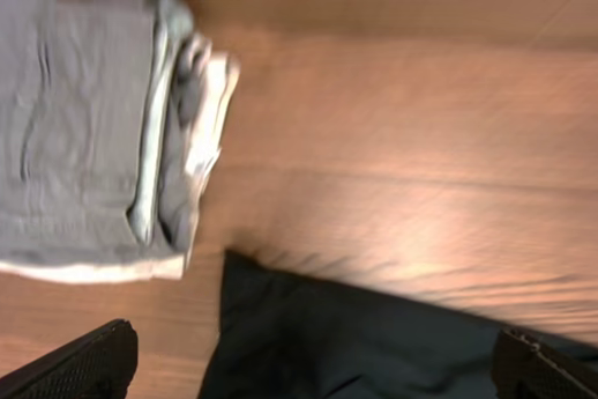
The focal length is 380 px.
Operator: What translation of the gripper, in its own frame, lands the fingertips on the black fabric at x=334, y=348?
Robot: Right 0.019 m, down 0.224 m, forward 0.210 m
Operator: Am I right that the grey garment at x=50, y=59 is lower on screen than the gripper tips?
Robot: No
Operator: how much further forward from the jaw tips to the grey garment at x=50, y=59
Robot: 0.252 m
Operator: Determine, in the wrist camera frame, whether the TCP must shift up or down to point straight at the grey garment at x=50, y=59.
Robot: Up
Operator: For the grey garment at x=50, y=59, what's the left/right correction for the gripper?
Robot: Left 0.216 m
